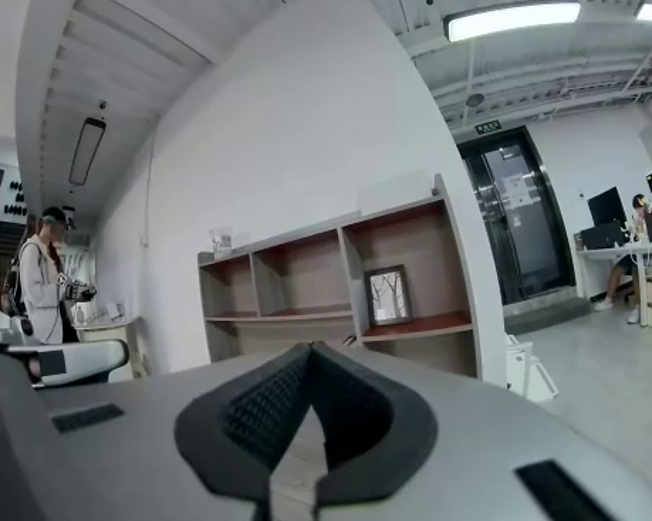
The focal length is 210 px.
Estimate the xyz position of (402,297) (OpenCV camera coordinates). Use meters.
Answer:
(0.196, 0.096, 0.538)

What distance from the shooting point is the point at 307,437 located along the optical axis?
48.7cm

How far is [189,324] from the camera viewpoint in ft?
3.32

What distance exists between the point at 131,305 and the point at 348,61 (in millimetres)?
2319

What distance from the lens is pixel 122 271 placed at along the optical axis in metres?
1.61

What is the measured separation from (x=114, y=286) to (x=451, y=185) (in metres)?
3.00

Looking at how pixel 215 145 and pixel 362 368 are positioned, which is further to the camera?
pixel 215 145

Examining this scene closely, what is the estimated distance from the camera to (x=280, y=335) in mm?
743

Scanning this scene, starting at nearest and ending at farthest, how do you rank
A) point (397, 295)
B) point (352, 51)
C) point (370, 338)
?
point (370, 338)
point (397, 295)
point (352, 51)

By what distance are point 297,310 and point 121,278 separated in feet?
7.09

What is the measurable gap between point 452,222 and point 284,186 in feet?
1.84

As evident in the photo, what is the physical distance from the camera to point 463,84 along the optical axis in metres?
1.56

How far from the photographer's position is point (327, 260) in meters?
0.67

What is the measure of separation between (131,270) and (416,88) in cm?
230.7

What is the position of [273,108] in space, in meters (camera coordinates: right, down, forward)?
(-0.222, -0.657, 0.779)

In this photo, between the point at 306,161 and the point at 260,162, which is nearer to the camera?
the point at 306,161

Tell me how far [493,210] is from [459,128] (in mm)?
1225

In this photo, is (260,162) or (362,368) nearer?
(362,368)

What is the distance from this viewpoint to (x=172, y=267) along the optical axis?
110.3 cm

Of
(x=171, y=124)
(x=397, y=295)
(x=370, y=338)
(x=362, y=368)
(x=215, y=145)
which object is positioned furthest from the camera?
(x=171, y=124)

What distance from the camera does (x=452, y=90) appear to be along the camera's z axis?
5.365 feet

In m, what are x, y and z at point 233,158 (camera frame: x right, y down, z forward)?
(-0.428, -0.473, 0.876)

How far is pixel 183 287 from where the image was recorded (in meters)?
1.04
